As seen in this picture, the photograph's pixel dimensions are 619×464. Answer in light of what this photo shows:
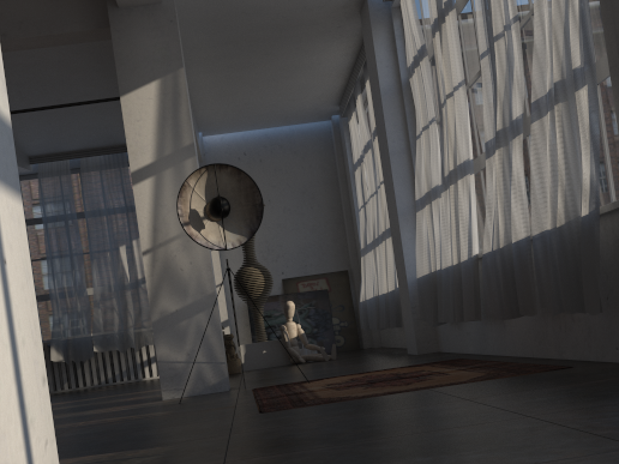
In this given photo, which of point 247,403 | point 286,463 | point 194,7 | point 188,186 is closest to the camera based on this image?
point 286,463

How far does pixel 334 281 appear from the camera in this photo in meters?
18.3

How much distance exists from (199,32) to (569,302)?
755 cm

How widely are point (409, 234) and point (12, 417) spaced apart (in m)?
10.3

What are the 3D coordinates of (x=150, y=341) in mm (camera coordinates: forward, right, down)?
(17109, -2569, 1766)

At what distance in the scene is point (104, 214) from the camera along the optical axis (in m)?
18.1

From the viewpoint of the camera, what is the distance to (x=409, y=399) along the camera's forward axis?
533cm

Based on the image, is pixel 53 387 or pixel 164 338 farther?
pixel 53 387

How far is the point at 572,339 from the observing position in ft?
21.9

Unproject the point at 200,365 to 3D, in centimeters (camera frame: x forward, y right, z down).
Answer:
(928, -95, 117)

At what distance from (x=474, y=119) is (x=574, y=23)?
3290 millimetres

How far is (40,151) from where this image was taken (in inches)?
696

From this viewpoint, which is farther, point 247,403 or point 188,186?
point 188,186

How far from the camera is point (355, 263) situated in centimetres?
1804

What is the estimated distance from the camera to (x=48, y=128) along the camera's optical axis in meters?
16.1

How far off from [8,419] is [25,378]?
14 centimetres

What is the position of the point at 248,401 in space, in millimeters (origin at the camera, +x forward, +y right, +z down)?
(7250, -418, 1164)

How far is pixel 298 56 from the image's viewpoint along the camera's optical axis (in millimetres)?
14030

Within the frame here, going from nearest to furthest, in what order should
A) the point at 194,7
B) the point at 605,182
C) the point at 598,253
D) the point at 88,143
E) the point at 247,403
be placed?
the point at 598,253
the point at 605,182
the point at 247,403
the point at 194,7
the point at 88,143

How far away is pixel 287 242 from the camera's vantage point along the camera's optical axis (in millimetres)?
18386

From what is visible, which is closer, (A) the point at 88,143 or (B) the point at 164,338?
(B) the point at 164,338

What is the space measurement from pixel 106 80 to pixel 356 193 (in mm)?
4676

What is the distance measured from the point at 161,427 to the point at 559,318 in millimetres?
2713
